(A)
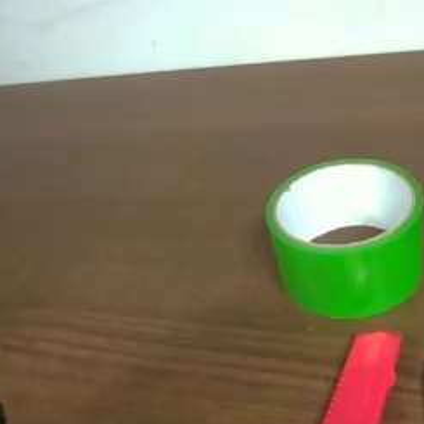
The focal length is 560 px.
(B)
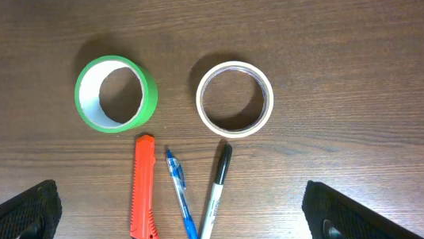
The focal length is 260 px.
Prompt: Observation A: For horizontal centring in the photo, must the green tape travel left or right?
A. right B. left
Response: B

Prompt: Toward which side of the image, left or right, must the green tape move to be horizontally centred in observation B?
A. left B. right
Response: B

